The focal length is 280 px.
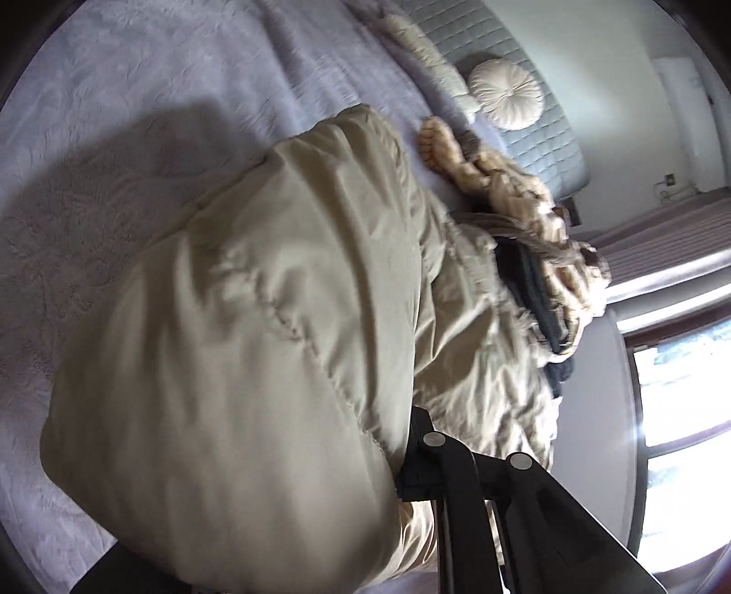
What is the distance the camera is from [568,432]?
0.968 m

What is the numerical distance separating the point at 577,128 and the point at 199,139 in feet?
5.813

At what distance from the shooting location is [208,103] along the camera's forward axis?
0.541 ft

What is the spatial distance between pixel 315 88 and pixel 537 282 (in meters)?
0.466

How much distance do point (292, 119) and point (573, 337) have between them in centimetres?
67.7

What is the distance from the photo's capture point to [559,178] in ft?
3.991

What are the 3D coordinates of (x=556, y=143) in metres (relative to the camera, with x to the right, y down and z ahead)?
(1.016, -0.915, 1.068)

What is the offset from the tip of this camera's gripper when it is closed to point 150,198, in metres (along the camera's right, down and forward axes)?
(-0.135, -0.105, -0.005)

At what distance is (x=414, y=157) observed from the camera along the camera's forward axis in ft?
1.359

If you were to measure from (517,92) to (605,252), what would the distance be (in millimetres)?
1203

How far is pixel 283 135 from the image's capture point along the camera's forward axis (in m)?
0.222

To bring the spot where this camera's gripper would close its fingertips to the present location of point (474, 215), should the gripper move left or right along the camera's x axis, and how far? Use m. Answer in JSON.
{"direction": "right", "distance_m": 0.169}

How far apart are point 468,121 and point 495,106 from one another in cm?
62.3

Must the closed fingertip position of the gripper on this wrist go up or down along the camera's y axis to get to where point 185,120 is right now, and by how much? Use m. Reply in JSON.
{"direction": "up", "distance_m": 0.186}

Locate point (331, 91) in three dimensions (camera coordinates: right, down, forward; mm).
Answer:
(-50, -302, 296)

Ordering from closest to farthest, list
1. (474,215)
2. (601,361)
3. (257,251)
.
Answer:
(257,251) < (474,215) < (601,361)

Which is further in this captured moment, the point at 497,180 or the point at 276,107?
the point at 497,180

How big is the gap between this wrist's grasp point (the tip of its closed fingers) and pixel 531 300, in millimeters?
409

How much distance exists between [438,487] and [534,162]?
1.659 m

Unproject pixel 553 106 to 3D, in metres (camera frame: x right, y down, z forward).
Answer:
(0.951, -1.065, 0.923)

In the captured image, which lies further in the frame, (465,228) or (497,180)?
(497,180)

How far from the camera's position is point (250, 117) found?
0.197 m

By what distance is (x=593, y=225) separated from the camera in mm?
1442

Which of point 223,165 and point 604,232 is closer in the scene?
point 223,165

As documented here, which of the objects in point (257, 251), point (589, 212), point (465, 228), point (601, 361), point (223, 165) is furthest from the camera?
point (589, 212)

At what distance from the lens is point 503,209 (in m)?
0.413

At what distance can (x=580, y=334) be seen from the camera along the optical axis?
542mm
